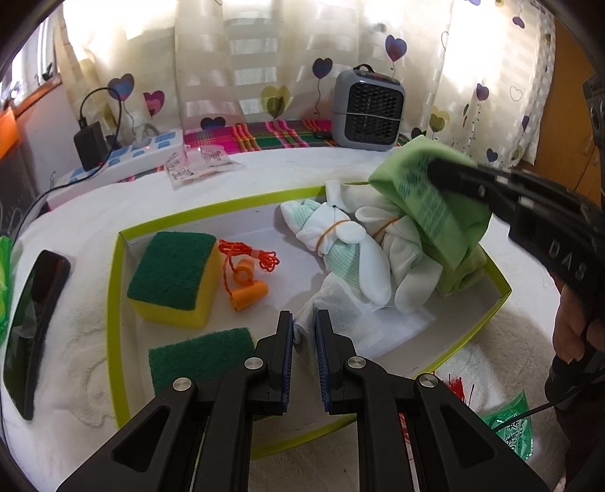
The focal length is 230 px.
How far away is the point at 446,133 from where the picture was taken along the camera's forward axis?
50.9 cm

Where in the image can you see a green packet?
(518,433)

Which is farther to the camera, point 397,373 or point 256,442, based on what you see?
point 397,373

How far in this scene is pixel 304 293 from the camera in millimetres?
156

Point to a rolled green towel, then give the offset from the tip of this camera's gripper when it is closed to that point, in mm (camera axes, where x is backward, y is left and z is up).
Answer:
(465, 272), offset (-10, -119, 24)

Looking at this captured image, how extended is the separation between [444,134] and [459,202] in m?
0.594

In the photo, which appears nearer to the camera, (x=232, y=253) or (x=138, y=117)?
(x=232, y=253)

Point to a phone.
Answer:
[34, 315]

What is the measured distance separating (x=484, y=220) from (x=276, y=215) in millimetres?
151

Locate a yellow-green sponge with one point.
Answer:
(173, 272)

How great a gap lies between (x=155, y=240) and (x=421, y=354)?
196 millimetres

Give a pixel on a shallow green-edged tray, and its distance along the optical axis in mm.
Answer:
[114, 287], 108 mm

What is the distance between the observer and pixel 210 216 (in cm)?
15.7

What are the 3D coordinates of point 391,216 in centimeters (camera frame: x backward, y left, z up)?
(-15.6, -6.3, 2.9)

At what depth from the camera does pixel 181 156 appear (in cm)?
23.9

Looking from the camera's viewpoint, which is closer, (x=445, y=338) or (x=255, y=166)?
(x=445, y=338)

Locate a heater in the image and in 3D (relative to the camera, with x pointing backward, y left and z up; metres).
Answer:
[368, 109], at (-0.291, -0.099, 0.223)

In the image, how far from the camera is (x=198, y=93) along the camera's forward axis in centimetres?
29.0

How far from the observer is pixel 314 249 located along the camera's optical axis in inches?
6.41

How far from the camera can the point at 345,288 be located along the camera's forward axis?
138mm

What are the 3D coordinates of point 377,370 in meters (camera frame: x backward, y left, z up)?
(-0.074, -0.027, -0.041)

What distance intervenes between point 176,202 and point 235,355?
173mm

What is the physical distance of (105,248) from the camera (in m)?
0.158
